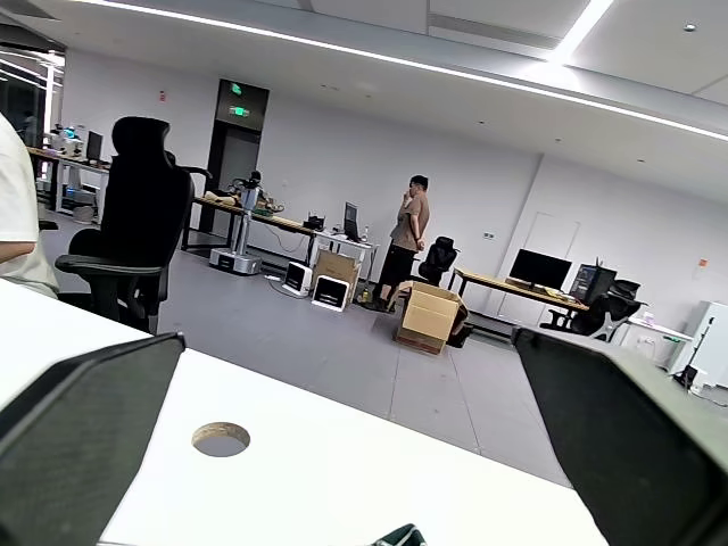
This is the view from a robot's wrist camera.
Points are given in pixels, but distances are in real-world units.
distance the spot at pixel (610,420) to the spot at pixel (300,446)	35.1 centimetres.
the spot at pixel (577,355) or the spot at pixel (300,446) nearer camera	The spot at pixel (577,355).
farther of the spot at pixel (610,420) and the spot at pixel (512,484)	The spot at pixel (512,484).
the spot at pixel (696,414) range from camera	5.3 centimetres.
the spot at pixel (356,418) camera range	44.3 centimetres.
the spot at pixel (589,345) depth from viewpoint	7.2 centimetres.
